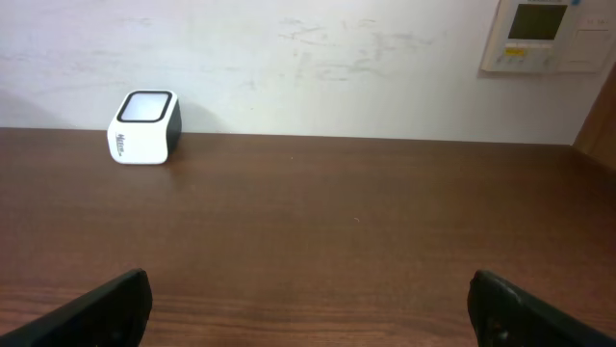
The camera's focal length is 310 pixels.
what depth is the wall at (319, 58) at
Measure in centimeters. 56.7 centimeters
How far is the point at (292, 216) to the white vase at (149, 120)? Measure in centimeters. No white vase in view
Any scanner in view? Yes or no? Yes
Tell me the distance between the camera and the point at (280, 241). Measure in centimeters. 35.9 centimeters
does the point at (442, 232) sit further than 80 centimeters away from the lens
Yes or no? No
